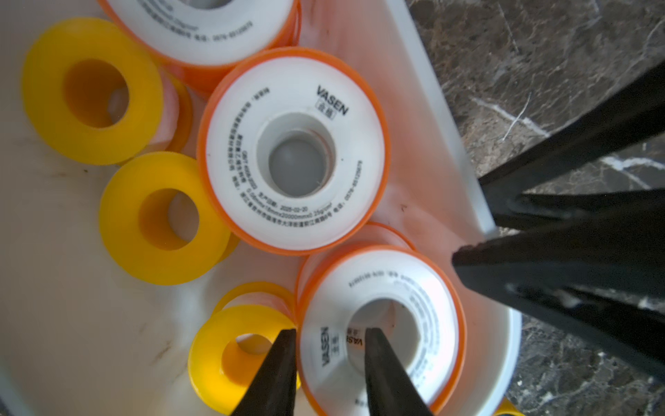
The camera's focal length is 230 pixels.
For a 5 centimeters opening, is the sealing tape spool at pixel (292, 100) narrow enough?
(a) Yes (b) No
(b)
I'd like the distance from the camera to the sealing tape spool at pixel (292, 100).
(a) 4.3 centimeters (b) 8.8 centimeters
(b)
Tell me the distance between the white storage box at pixel (98, 332) and the plain yellow spool at pixel (156, 256).
(a) 7.7 centimeters (b) 5.1 centimeters (c) 3.3 centimeters
(c)
